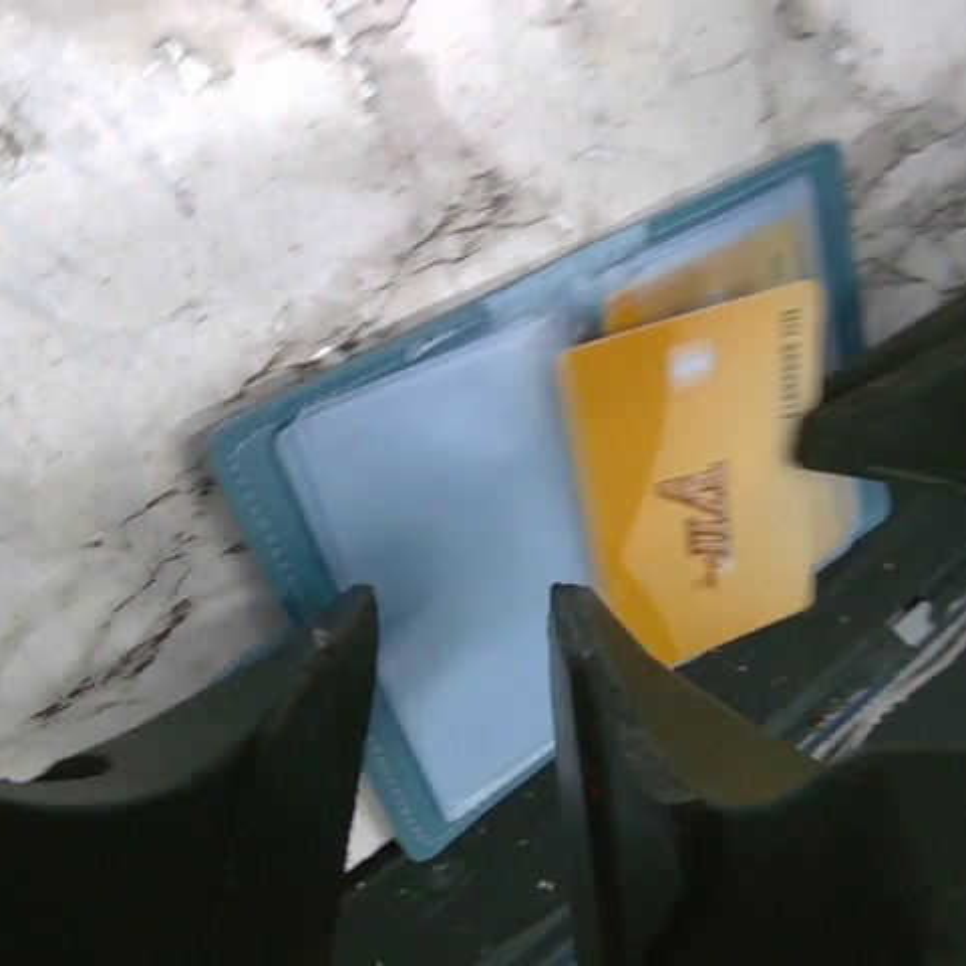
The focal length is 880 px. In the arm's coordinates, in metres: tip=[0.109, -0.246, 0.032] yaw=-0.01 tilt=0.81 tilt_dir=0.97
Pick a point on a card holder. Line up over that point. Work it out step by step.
Card holder: at (457, 743)
Going straight down, the gripper lands at: (409, 568)
Error right in the image ≈ 0.010 m
Error up in the image ≈ -0.041 m
Image right, in the arm's axes = (cos(yaw), sin(yaw)) = (cos(-0.01), sin(-0.01)) = (1.000, -0.010)
Image up, in the arm's axes = (-sin(yaw), cos(yaw)) = (0.010, 1.000)
Move = error right * image right + error up * image up = 0.010 * (1.000, -0.010) + (-0.041) * (0.010, 1.000) = (0.010, -0.041) m
New position = tip + move = (0.109, -0.246) + (0.010, -0.041) = (0.119, -0.287) m
Distance to move = sqrt(0.010^2 + (-0.041)^2) = 0.042 m
Lined up before the move (within 0.02 m)? 0.042 >= 0.02, so no
